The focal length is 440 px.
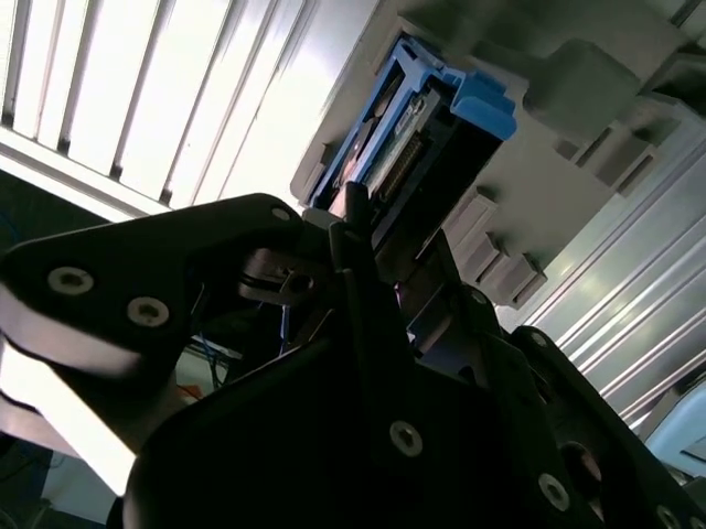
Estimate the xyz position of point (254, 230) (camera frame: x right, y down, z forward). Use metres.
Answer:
(-0.023, -0.007, 0.101)

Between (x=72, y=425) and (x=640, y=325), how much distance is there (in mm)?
432

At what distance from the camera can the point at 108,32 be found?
0.28m

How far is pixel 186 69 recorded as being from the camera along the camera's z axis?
0.951ft

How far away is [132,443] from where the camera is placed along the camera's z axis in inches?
2.45

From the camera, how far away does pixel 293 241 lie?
11.2cm

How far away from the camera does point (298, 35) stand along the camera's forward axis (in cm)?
27.7

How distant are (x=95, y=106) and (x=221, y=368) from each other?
108.7cm

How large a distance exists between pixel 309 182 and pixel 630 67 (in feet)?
0.71

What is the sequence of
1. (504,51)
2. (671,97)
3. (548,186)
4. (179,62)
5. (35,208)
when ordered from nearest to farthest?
(504,51) < (671,97) < (179,62) < (548,186) < (35,208)

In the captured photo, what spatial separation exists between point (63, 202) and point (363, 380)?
4.826ft

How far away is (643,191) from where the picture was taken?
1.044 ft

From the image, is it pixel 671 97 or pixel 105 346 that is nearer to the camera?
pixel 105 346

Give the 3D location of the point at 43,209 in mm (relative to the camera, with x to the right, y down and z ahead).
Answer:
(-911, -154, 1276)

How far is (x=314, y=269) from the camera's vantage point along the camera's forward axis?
111 mm

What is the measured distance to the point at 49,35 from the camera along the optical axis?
282 millimetres

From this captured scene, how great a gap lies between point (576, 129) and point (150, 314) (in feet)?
0.51

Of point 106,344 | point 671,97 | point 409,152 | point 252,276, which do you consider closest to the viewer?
point 106,344

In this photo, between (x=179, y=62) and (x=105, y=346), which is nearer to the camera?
(x=105, y=346)

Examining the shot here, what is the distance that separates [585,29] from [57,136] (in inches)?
14.33

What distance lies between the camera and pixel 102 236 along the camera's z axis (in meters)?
0.08

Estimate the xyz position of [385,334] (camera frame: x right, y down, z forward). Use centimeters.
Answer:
(0.7, 1.4, 8.7)

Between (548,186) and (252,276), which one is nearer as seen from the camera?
(252,276)
